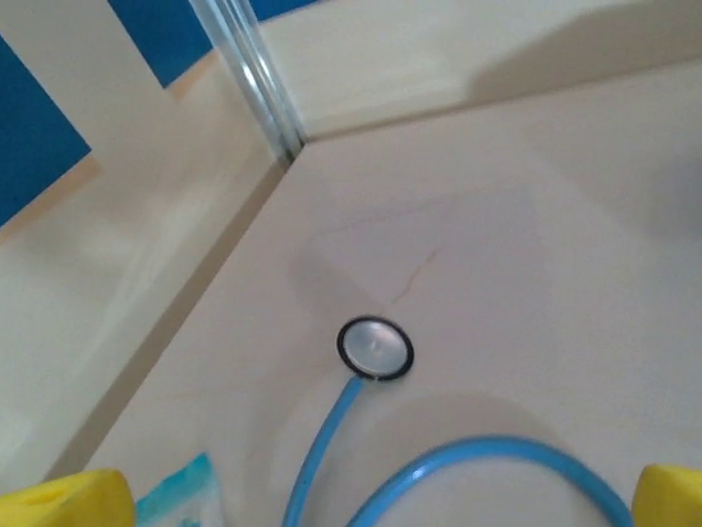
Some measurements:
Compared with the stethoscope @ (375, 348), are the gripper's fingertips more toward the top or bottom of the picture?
bottom

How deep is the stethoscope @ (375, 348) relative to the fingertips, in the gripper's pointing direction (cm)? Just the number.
18.5

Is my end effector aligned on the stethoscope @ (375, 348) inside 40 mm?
no

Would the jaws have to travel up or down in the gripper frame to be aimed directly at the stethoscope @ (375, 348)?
down

